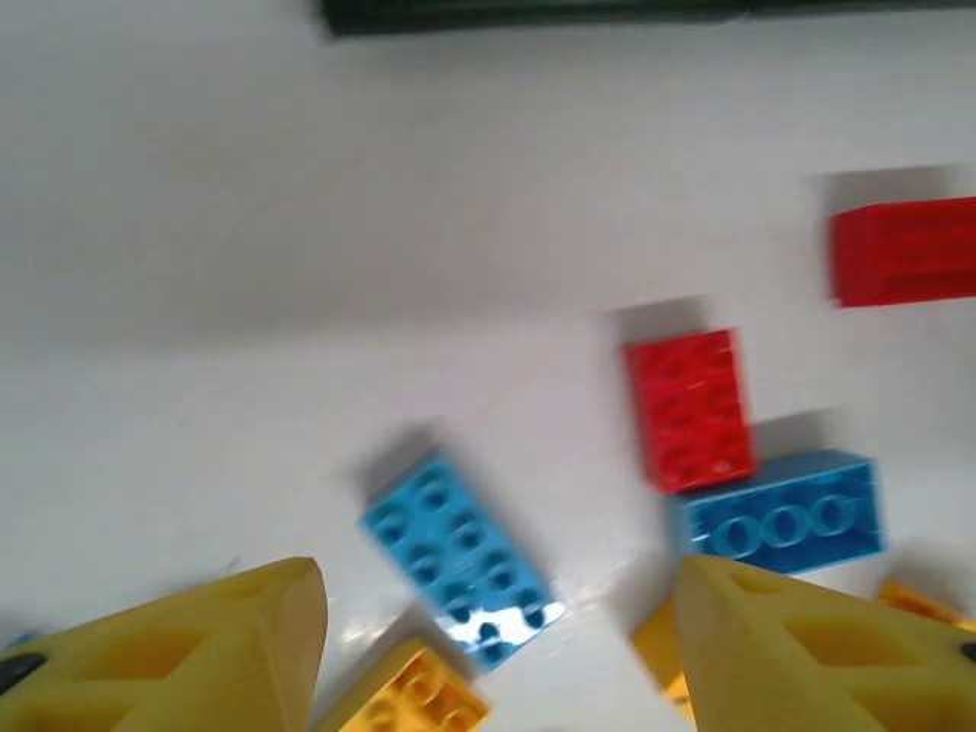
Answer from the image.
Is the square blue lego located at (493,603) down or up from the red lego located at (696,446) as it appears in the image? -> down
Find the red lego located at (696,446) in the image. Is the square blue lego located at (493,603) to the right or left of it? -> left
